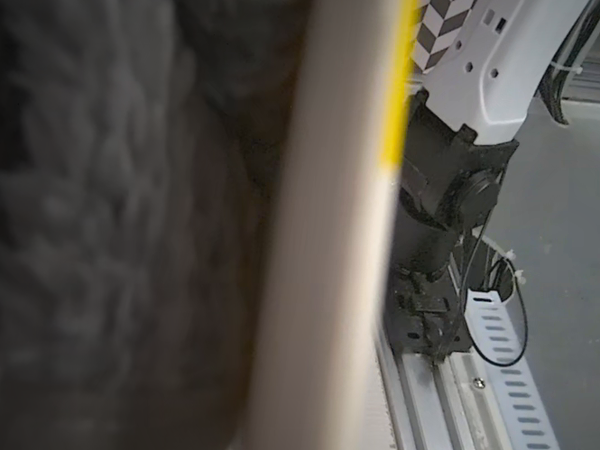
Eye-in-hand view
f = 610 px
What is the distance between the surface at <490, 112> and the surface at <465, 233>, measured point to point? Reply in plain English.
The distance from the surface at <490, 112> to the surface at <465, 233> is 3.9 in.
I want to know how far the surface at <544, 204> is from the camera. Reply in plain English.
The photo places the surface at <544, 204> at a depth of 26.4 in.
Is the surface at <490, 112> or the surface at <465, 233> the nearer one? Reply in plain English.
Of the surface at <490, 112> and the surface at <465, 233>, the one in front from the camera's view is the surface at <490, 112>.
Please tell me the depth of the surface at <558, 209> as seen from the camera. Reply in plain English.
The distance between the lens and the surface at <558, 209> is 26.3 in.
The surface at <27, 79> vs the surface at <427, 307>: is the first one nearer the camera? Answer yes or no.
Yes
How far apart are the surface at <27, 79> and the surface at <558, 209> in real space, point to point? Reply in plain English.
The Euclidean distance from the surface at <27, 79> to the surface at <558, 209> measures 26.4 in.
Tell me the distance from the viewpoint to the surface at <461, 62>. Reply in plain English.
The distance between the lens and the surface at <461, 62> is 17.0 in.
